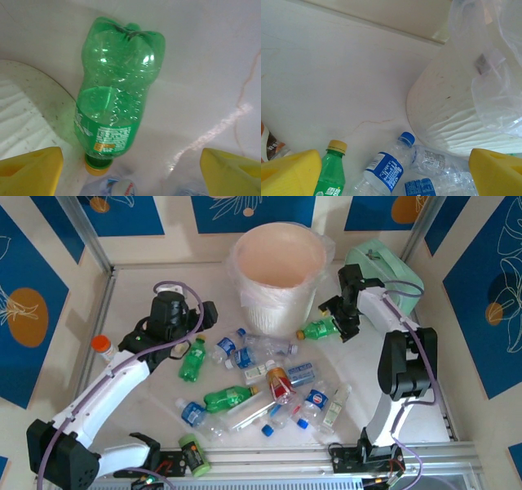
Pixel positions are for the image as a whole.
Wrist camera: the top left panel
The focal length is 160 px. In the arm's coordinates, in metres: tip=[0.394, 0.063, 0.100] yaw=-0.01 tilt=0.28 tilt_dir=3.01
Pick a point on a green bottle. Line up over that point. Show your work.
Green bottle: at (113, 102)
Where the gripper would land: (154, 98)
Offset right in the image: about -0.023 m
Offset up in the image: about 0.016 m, after correcting for the viewing angle (in raw pixels, the point is below the landing spot)
Image right, in the arm's axes = (cos(yaw), sin(yaw)) = (cos(-0.01), sin(-0.01)) = (1.000, -0.010)
Image up, in the arm's axes = (-sin(yaw), cos(yaw)) = (0.010, 1.000)
Move = offset right * image right + offset up * image up = -0.023 * (1.000, -0.010) + 0.016 * (0.010, 1.000) = (-0.023, 0.016) m
New position = tip + move = (0.394, 0.063) + (-0.023, 0.016) = (0.371, 0.079) m
Length of the move = sqrt((-0.023)^2 + 0.016^2) = 0.028 m
Lined up to begin with (within 0.02 m)? 0.028 >= 0.02, so no
